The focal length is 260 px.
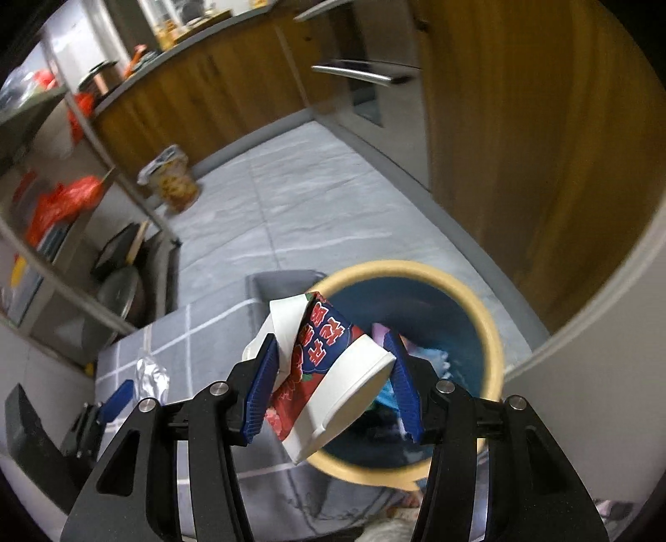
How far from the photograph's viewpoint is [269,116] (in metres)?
1.21

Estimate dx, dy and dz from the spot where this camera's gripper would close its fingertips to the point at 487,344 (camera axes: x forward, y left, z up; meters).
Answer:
(0.102, -0.162, -0.036)

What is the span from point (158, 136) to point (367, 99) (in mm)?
1157

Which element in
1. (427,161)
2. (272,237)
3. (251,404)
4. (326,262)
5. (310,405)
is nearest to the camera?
(251,404)

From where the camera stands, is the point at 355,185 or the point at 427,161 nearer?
the point at 427,161

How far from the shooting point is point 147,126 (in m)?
0.92

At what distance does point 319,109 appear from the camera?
1.08 metres

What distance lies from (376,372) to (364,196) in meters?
0.77

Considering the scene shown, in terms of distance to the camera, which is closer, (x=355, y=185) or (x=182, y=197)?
(x=355, y=185)

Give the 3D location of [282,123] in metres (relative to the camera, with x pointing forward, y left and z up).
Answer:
(1.268, 0.301, 0.876)

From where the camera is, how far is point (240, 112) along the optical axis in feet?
3.68

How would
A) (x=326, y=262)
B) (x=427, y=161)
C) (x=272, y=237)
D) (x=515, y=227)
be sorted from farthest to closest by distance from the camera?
(x=272, y=237) → (x=326, y=262) → (x=427, y=161) → (x=515, y=227)

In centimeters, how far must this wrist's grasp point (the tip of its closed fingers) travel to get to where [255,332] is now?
24.9

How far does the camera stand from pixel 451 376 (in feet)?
1.18

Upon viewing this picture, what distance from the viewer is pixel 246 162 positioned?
4.023 feet

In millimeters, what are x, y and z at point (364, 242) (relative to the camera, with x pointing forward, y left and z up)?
(697, -83, 93)

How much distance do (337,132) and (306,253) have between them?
678mm

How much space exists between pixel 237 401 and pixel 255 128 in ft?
4.95

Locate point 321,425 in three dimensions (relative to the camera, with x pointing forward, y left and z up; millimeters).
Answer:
(99, 6, -66)

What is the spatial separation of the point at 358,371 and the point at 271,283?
0.36 metres

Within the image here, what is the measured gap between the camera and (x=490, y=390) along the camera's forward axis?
200mm

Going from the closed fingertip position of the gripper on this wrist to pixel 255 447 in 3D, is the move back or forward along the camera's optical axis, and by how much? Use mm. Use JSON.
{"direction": "forward", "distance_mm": 123}

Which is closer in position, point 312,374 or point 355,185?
point 312,374

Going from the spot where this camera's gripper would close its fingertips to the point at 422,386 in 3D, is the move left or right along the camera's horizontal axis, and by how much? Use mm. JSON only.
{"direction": "right", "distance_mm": 28}

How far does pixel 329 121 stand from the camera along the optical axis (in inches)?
41.94

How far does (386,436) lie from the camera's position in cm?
36.8

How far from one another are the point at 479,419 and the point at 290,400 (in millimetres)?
87
